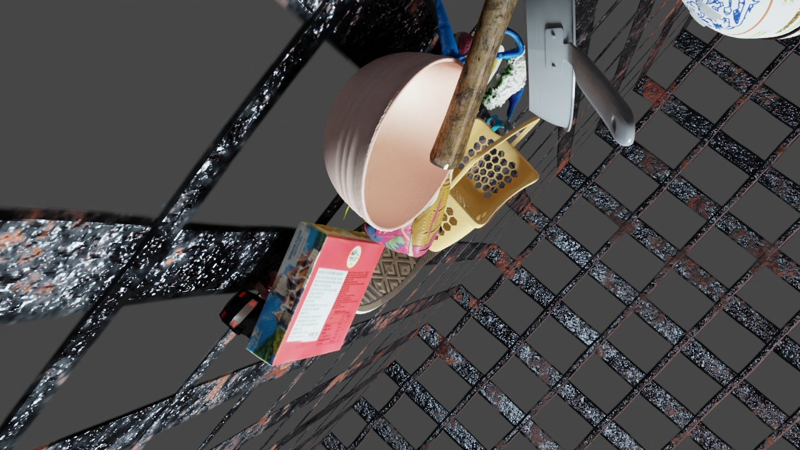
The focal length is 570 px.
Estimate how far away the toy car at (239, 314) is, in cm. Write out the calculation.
Edges: (253, 292), (235, 334)
Real size across the view ≈ 4.8 cm
Size in the image = √((253 − 235)² + (334 − 292)²) = 46 px
Distance = focal length × real size / size in the image = 570 × 4.8 / 46 = 59.5 cm
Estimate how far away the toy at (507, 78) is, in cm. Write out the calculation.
Edges: (482, 104), (526, 65)
Real size across the view ≈ 7.9 cm
Size in the image = √((526 − 482)² + (104 − 65)²) = 59 px
Distance = focal length × real size / size in the image = 570 × 7.9 / 59 = 76.3 cm
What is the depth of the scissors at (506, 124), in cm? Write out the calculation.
Edges: (488, 124), (524, 90)
Real size across the view ≈ 7.3 cm
Size in the image = √((524 − 488)² + (124 − 90)²) = 50 px
Distance = focal length × real size / size in the image = 570 × 7.3 / 50 = 83.2 cm
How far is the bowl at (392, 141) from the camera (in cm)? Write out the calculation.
Edges: (394, 53), (394, 229)
Real size across the view ≈ 14.5 cm
Size in the image = 229 − 53 = 176 px
Distance = focal length × real size / size in the image = 570 × 14.5 / 176 = 47.0 cm
